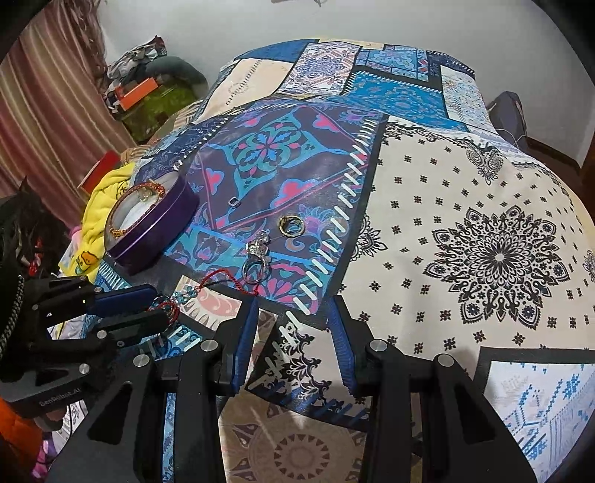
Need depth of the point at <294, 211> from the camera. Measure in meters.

Depth: 0.182 meters.

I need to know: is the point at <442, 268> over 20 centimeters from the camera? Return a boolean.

false

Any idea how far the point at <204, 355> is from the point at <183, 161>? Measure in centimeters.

I'd say 25.0 centimeters.

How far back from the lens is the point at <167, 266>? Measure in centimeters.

Roughly 17.3 centimeters from the viewpoint.

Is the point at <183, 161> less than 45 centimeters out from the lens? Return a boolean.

true

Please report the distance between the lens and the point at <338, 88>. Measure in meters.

0.427 meters or so.

